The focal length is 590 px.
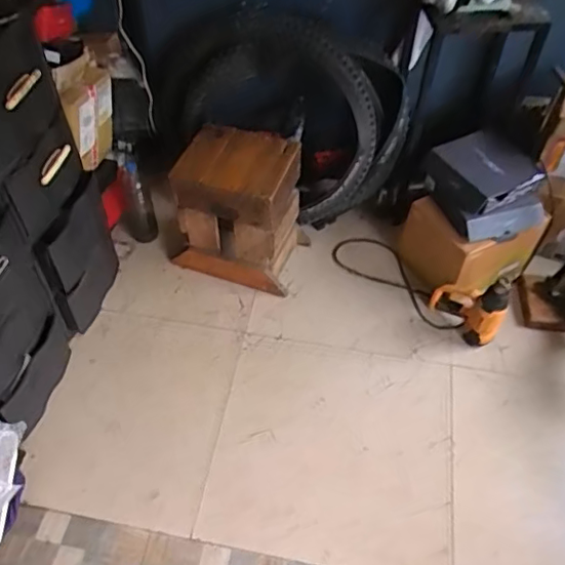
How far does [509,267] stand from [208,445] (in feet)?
3.410

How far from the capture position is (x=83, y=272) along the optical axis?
1522 mm

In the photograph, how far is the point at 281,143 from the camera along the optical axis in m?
1.667

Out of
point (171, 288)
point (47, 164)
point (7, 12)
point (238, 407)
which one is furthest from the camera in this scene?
point (171, 288)

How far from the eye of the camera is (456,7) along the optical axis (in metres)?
1.492

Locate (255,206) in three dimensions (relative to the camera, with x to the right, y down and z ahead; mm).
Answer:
(-73, -205, 1586)

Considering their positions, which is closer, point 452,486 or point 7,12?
point 7,12

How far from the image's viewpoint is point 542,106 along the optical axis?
188.6 centimetres

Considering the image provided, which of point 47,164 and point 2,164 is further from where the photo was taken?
point 47,164

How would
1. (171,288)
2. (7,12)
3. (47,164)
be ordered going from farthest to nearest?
(171,288) → (47,164) → (7,12)

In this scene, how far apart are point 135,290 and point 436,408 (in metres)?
0.952

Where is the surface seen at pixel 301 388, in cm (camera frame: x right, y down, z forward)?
(5.2, 29.1, 162.6)

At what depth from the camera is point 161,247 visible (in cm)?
191.2

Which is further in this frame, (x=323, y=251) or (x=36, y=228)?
(x=323, y=251)

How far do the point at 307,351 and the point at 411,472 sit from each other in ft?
1.420

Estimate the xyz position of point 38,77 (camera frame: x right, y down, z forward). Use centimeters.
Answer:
(-53.0, -44.5, 124.9)

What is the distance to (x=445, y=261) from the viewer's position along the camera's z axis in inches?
67.63

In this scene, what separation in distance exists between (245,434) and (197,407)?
0.501 feet

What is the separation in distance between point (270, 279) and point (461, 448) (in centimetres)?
72.0

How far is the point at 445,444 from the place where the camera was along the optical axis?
153.3cm

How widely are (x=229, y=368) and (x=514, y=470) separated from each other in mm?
792

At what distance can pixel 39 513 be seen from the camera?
1393 mm

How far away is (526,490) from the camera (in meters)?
1.499
